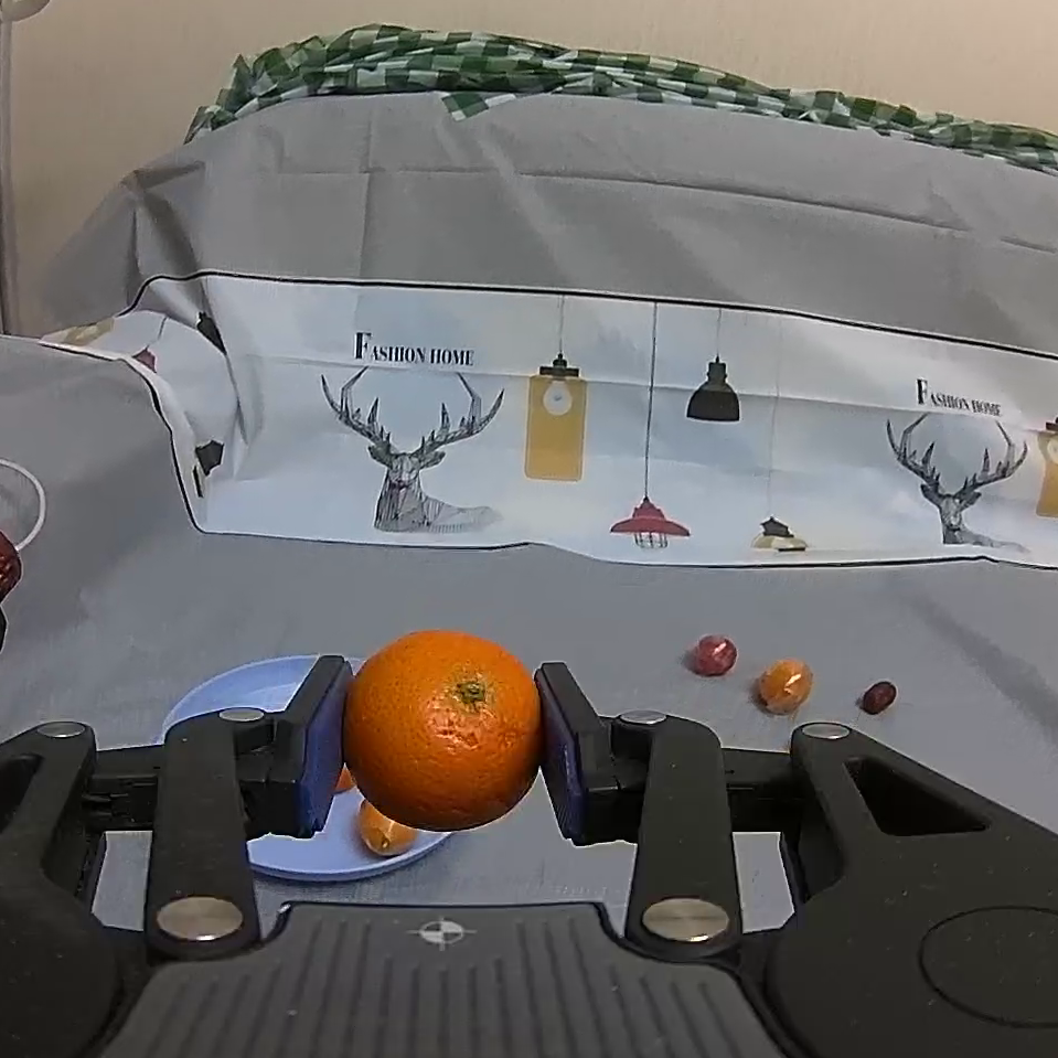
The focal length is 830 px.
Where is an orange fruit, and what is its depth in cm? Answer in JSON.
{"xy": [442, 724], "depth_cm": 12.0}
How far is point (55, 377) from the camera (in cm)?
64.9
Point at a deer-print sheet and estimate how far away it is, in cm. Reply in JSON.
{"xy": [602, 426], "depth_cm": 85.1}
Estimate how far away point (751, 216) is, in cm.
79.7
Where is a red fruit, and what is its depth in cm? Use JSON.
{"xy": [713, 654], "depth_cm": 58.9}
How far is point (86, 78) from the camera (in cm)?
101.7
